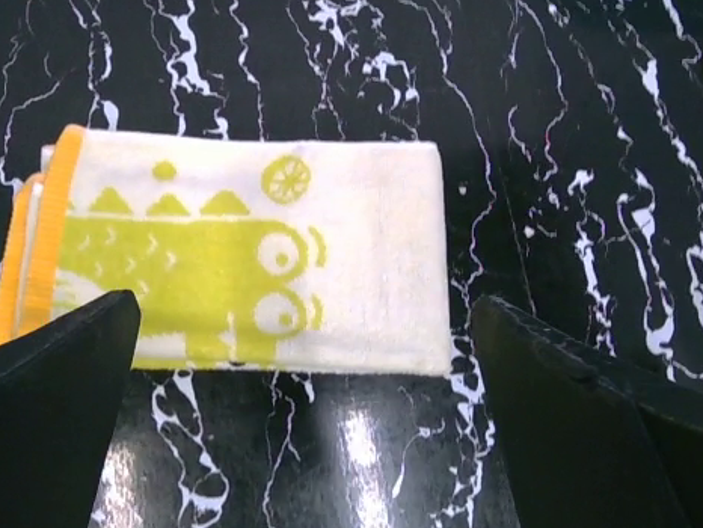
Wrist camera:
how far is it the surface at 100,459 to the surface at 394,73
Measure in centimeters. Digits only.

32.8

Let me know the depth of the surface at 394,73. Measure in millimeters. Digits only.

392

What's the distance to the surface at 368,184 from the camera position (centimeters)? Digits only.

35.4

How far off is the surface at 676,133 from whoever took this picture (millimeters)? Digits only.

413

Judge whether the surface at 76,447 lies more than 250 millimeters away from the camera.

nope

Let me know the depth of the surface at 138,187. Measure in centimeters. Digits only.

33.5

